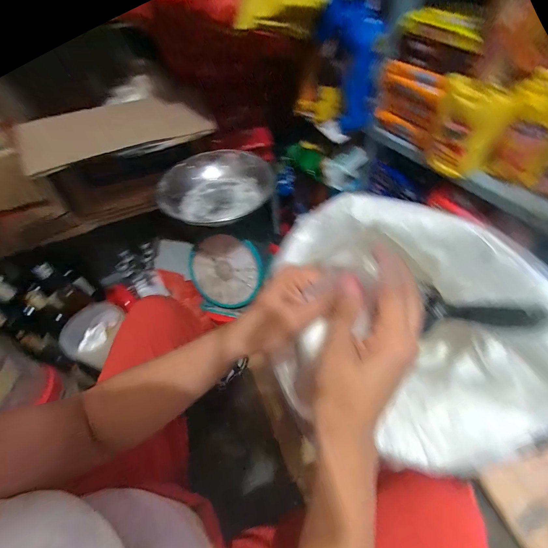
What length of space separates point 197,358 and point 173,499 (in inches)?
9.82

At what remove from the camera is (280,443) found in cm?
72.4

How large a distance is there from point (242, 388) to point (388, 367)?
0.73 m

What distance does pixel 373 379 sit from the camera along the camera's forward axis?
0.16 m

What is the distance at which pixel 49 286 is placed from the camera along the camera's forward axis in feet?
3.17

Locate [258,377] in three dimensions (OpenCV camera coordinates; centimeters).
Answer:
(-5.0, 32.3, 81.6)

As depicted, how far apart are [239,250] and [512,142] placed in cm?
52.3

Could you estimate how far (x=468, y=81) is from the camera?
33.6 cm

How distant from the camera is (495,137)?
0.35 meters

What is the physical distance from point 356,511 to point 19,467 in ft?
0.90

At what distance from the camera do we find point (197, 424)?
0.76 m

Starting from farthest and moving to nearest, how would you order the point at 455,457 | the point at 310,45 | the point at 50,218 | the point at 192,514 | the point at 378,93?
1. the point at 50,218
2. the point at 310,45
3. the point at 378,93
4. the point at 192,514
5. the point at 455,457

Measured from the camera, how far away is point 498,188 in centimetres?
36.9

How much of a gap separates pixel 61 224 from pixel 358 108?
77.3cm

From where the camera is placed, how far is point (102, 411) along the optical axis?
0.24 meters

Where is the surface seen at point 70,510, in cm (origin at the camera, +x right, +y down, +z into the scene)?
(-15.4, 17.8, 19.7)

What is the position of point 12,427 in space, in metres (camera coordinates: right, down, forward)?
(-0.220, 0.129, 0.219)

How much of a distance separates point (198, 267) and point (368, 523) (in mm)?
632

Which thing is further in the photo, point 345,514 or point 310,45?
point 310,45

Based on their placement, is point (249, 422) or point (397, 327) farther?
point (249, 422)

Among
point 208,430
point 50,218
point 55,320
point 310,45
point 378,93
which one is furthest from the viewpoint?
point 55,320

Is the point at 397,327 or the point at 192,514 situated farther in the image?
the point at 192,514

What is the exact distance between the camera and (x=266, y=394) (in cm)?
79.6
